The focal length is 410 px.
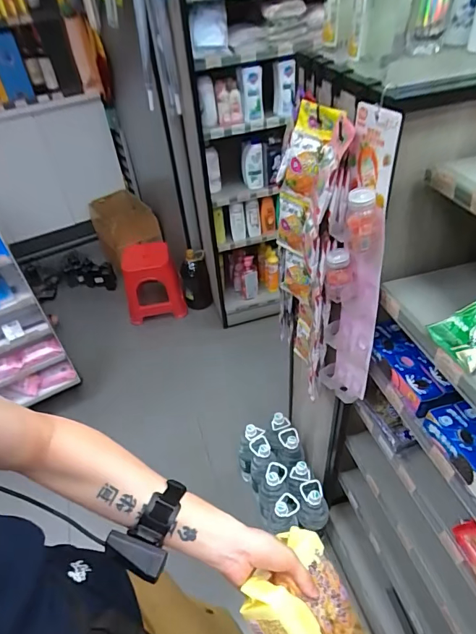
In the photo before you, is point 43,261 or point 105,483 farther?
point 43,261

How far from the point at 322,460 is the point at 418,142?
104.0cm

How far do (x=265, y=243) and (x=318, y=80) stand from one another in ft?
4.499

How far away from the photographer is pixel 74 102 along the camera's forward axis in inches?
97.78

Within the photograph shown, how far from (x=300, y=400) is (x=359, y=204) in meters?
0.861

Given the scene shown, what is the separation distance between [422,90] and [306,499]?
3.458 feet

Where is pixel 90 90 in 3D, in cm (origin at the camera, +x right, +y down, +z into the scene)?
(-82.0, -122.3, 251.5)

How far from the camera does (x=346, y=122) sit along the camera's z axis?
0.695 m

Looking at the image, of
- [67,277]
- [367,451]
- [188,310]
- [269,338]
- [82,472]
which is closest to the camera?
[82,472]

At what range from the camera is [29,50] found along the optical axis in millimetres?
2384

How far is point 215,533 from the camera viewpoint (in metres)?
0.447

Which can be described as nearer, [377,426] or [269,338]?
[377,426]

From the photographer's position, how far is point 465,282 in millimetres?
780

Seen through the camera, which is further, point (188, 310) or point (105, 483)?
point (188, 310)

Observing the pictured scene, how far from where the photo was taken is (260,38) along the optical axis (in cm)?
175.9

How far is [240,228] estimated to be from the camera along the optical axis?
6.783 ft

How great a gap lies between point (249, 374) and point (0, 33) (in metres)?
2.075

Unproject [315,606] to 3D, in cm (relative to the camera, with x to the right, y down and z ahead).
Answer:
(9.8, 36.6, 46.8)

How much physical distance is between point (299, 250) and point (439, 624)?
3.123 ft

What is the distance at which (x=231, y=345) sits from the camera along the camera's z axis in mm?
2273

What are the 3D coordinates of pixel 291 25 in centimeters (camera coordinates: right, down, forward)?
(21.1, -111.1, 180.1)

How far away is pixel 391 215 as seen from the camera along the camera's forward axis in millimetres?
760

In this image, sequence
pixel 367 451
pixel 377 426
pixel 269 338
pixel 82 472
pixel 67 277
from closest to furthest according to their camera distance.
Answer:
1. pixel 82 472
2. pixel 377 426
3. pixel 367 451
4. pixel 269 338
5. pixel 67 277
